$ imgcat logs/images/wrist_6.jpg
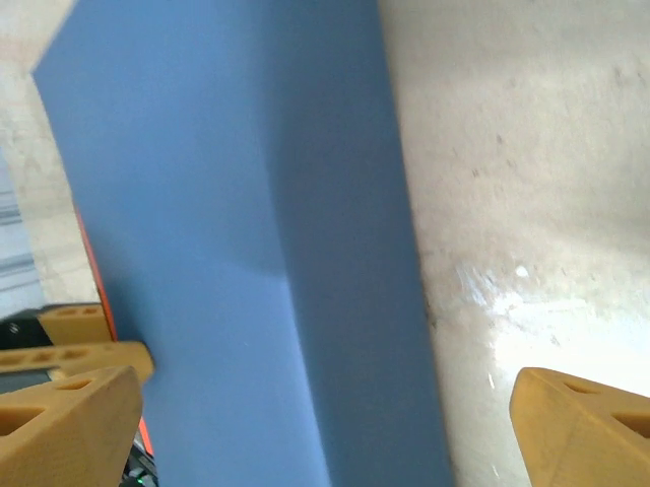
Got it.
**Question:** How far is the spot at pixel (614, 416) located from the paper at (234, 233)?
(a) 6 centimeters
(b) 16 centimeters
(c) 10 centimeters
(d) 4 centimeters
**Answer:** c

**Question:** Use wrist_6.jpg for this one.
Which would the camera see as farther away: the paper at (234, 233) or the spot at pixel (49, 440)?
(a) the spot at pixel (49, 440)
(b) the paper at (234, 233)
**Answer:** b

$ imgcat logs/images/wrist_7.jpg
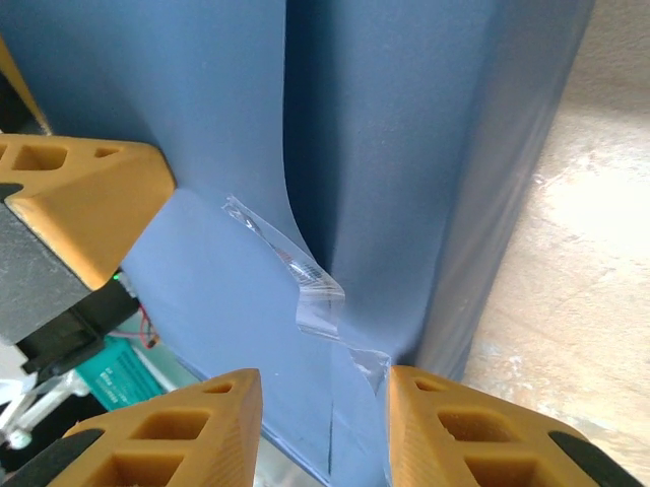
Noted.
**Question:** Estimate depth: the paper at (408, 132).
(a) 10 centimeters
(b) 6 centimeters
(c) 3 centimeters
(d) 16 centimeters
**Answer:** b

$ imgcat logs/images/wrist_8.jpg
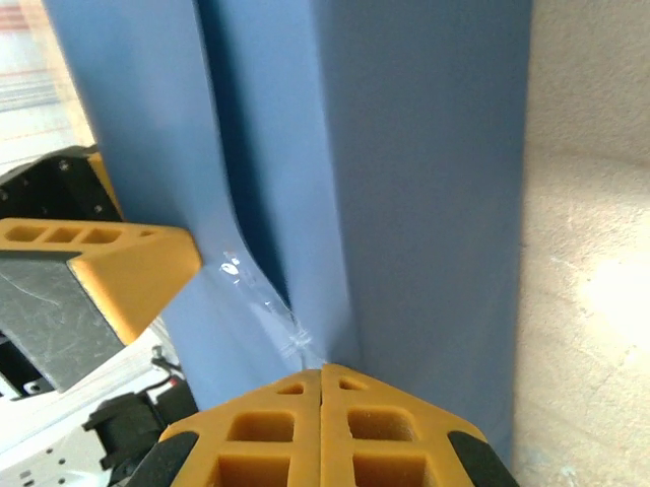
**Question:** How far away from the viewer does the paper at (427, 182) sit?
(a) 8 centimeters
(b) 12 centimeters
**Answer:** a

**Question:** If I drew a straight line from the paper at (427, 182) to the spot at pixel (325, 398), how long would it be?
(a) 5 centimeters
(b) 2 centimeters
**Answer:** a

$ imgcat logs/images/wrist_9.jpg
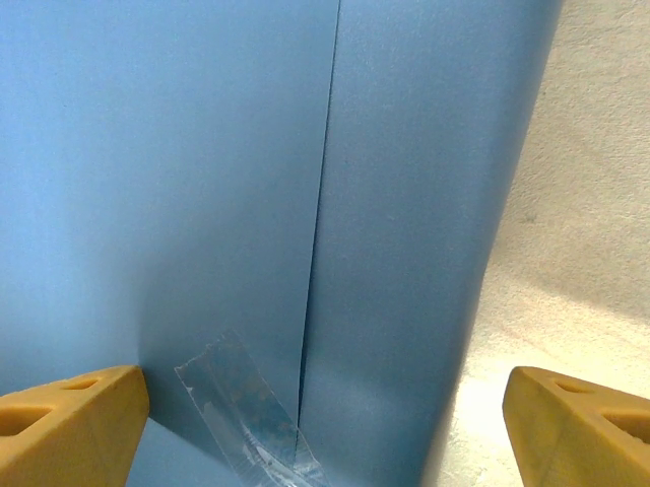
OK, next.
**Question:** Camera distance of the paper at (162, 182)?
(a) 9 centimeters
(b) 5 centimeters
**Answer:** a

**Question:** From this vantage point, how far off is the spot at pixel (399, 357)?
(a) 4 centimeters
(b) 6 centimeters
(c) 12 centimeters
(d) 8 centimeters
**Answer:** d

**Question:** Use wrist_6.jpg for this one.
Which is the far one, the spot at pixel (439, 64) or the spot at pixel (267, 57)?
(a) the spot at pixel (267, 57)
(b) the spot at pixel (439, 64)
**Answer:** b

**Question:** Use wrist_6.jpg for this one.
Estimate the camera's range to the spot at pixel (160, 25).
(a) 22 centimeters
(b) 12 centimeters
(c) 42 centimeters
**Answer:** b

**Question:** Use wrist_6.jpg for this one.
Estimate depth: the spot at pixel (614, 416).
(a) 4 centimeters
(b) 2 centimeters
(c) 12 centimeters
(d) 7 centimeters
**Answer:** d

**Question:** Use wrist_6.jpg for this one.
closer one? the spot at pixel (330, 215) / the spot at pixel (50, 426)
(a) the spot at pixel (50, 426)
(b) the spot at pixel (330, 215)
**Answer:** a

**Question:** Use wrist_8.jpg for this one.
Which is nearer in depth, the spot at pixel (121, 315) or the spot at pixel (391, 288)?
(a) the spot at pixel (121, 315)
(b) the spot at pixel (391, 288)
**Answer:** b

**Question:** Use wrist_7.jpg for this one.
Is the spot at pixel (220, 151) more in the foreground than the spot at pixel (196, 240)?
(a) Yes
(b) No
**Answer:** a

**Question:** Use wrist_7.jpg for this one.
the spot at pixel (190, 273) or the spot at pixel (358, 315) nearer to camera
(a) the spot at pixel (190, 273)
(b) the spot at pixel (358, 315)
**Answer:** b

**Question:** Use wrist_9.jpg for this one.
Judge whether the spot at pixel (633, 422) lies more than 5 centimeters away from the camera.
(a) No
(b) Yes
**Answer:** b

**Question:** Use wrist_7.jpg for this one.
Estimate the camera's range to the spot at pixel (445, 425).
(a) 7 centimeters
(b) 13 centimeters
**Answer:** a

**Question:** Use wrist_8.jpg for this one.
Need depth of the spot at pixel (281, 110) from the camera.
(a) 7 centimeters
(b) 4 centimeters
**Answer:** a

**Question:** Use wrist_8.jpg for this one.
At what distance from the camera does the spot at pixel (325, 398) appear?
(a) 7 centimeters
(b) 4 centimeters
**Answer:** a

